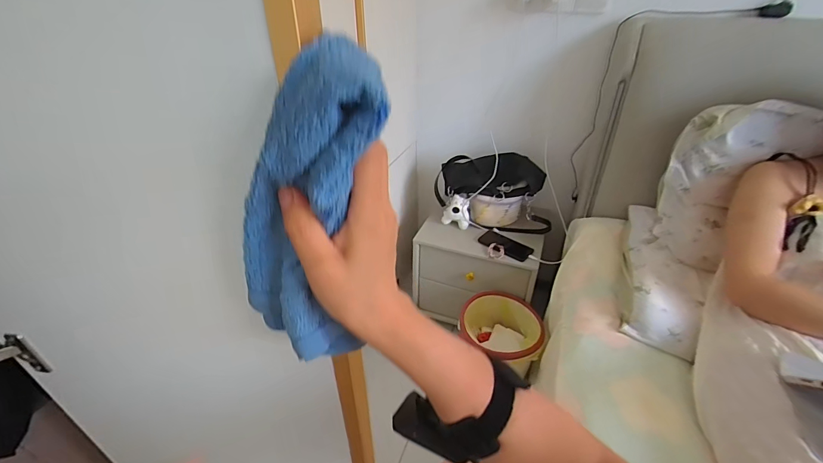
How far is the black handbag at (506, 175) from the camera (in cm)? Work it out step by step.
Edge pixels: (442, 175), (545, 175)
Physical size ≈ 35.0 cm
Apparent size = 545 - 442 = 103 px
Focal length ≈ 380 px
Depth = focal length · physical size / apparent size = 380 · 35.0 / 103 = 129.1 cm
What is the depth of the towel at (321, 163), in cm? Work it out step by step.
Edge pixels: (338, 33), (300, 360)
Physical size ≈ 20.1 cm
Apparent size = √((338 - 300)² + (360 - 33)²) = 329 px
Depth = focal length · physical size / apparent size = 380 · 20.1 / 329 = 23.2 cm
